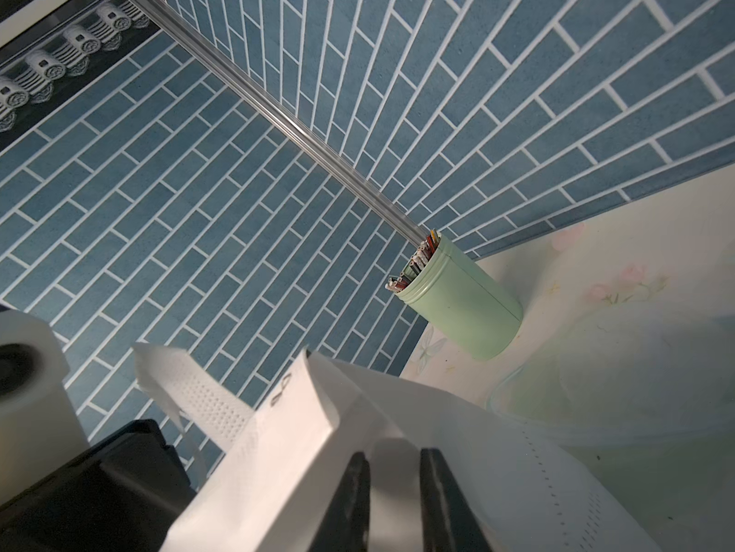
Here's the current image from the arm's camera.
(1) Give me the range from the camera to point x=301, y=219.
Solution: 75.5 cm
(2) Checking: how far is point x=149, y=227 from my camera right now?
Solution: 66.3 cm
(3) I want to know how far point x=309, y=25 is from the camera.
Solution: 52.2 cm
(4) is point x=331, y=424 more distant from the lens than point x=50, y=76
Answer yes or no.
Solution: No
